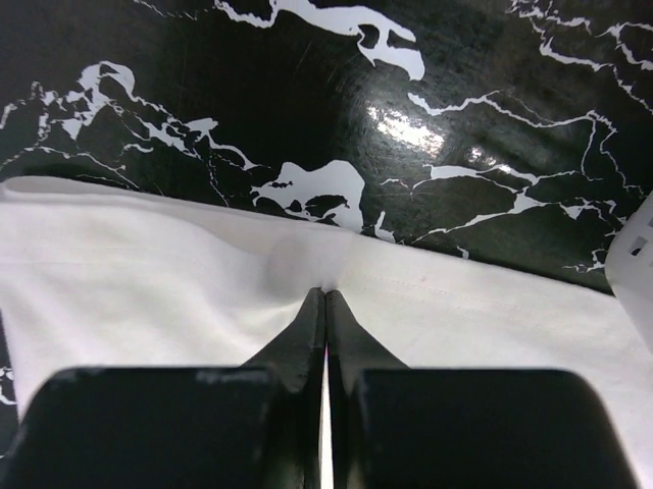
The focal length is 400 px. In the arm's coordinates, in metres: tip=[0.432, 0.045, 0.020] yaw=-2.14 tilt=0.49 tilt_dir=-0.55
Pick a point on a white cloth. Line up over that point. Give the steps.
White cloth: pixel (118, 277)
Where the gripper would land: (326, 288)
Offset right in the picture ≈ -0.078 m
Offset up in the picture ≈ 0.008 m
Picture right, in the arm's axes = (cos(yaw), sin(yaw)) = (cos(-2.14), sin(-2.14)) = (-0.539, -0.842)
Picture up, in the arm's axes = (-sin(yaw), cos(yaw)) = (0.842, -0.539)
Move = offset right × picture right + offset up × picture up = -0.078 × (-0.539, -0.842) + 0.008 × (0.842, -0.539) = (0.049, 0.061) m
Goal = tip + move = (0.432, 0.045) + (0.049, 0.061) = (0.481, 0.106) m
Length of the move = √(0.049² + 0.061²) = 0.078 m
Lined up to begin with (within 0.02 m)? 0.078 ≥ 0.02, so no
